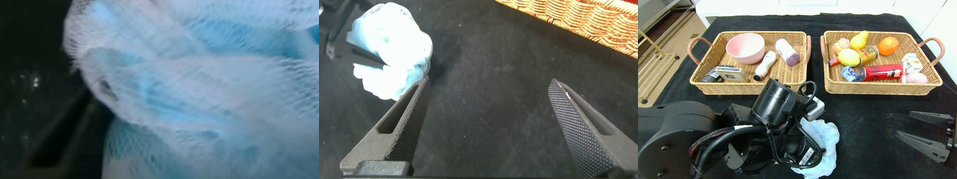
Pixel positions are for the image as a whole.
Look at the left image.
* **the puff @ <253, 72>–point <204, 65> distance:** 14 millimeters
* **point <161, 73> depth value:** 84 millimeters
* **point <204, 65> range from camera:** 81 millimeters
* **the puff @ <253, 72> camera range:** 79 millimeters
